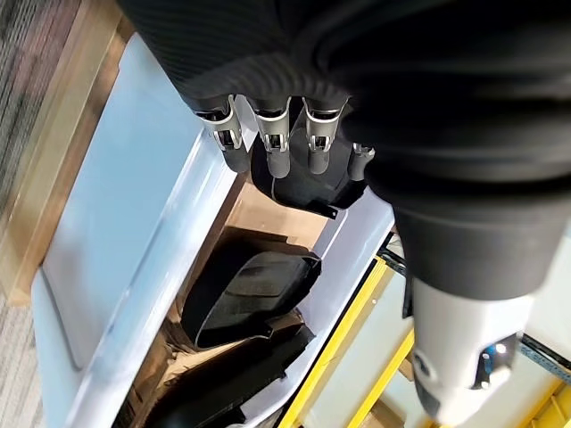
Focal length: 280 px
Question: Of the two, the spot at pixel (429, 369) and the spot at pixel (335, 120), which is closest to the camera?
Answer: The spot at pixel (429, 369).

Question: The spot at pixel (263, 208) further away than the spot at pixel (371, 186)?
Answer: Yes.

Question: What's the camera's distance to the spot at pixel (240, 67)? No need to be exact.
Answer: 76 mm.

